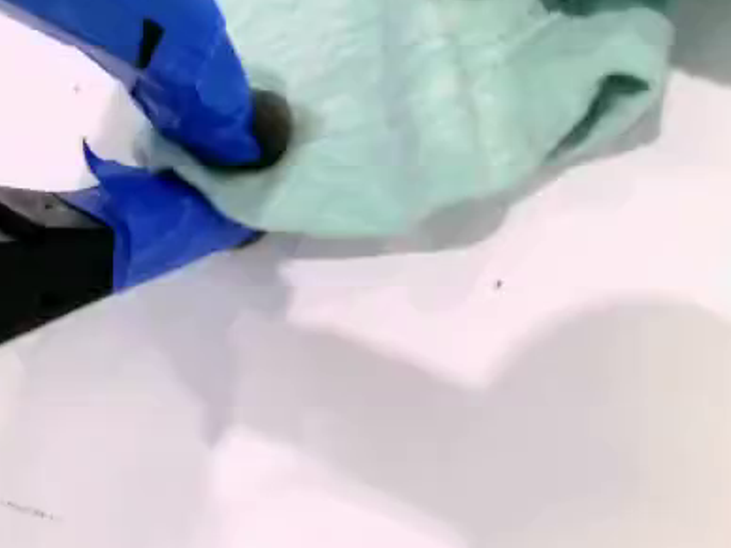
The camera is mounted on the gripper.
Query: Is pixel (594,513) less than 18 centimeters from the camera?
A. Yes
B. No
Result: A
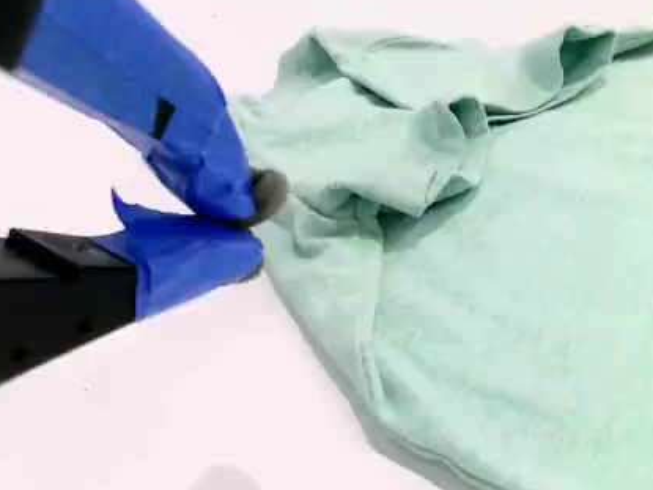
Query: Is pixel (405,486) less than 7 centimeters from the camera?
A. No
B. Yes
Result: A
